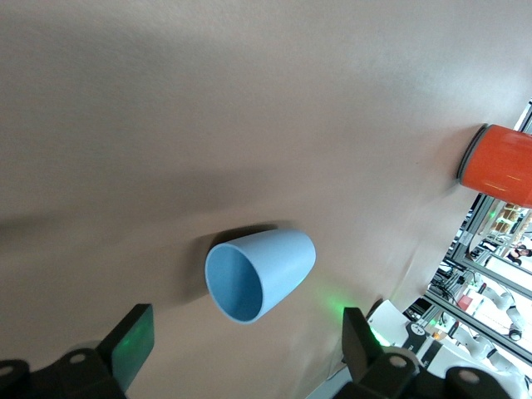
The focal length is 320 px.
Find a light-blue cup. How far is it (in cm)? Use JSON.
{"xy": [267, 263], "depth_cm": 28.7}
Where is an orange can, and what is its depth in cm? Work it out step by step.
Position in the image: (495, 165)
Endpoints: (492, 196), (512, 129)
Span in the image = sqrt((512 - 492)**2 + (196 - 129)**2) = 70 px
Actual span ~ 17.6 cm
Depth = focal length * actual span / span in the image = 320 * 17.6 / 70 = 80.5 cm
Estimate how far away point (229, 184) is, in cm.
29.4
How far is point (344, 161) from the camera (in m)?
0.423
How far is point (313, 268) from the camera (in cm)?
50.6
